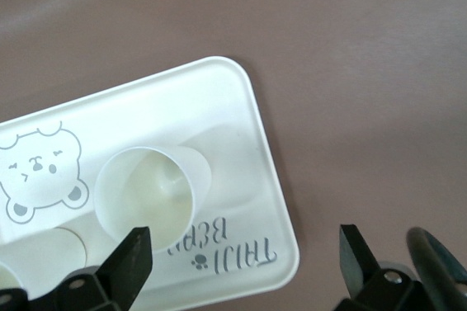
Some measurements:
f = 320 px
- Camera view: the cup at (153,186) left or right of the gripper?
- left
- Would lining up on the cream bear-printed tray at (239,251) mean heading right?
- nope
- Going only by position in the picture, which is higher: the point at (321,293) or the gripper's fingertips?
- the gripper's fingertips
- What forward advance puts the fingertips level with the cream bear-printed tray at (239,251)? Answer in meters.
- 0.131 meters
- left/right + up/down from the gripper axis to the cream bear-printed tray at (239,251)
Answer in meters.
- left 0.013 meters, down 0.086 meters
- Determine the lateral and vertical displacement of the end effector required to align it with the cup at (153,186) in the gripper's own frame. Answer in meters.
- left 0.093 meters, down 0.023 meters
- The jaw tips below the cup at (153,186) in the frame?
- yep
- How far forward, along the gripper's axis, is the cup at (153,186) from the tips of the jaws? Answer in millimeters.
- 132 millimeters
